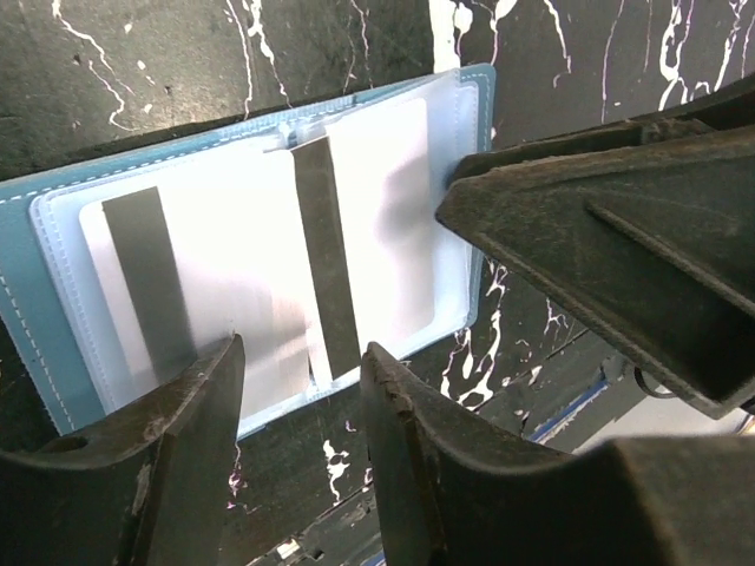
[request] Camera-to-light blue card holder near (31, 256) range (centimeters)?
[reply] Roughly 11.4 centimeters.
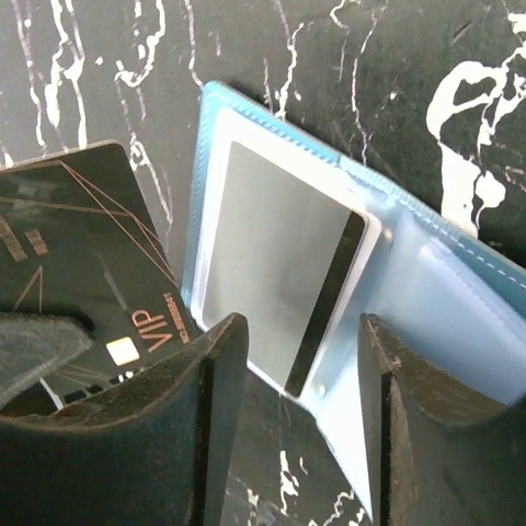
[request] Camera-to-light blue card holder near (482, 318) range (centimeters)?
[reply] Roughly 12.2 centimeters.
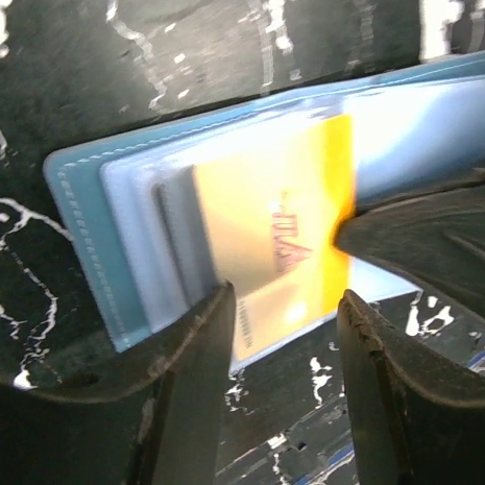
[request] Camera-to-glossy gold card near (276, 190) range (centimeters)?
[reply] Roughly 14.1 centimeters.
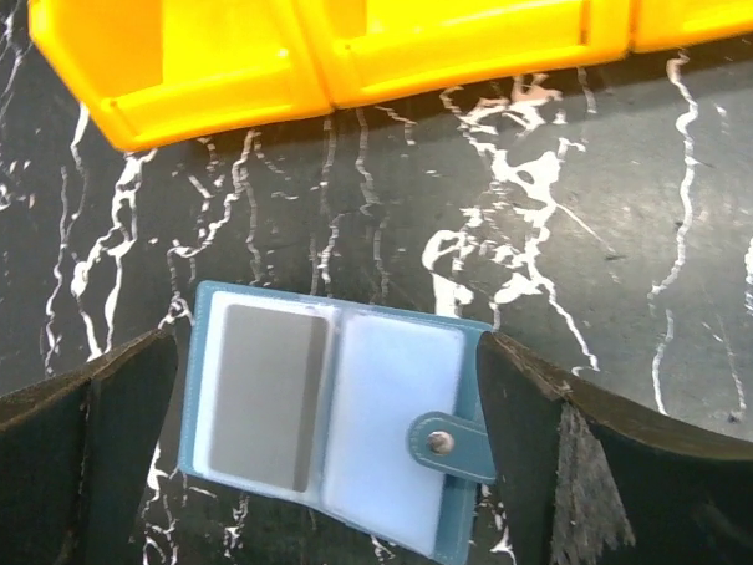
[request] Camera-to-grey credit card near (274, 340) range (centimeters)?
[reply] Roughly 26.6 centimeters.
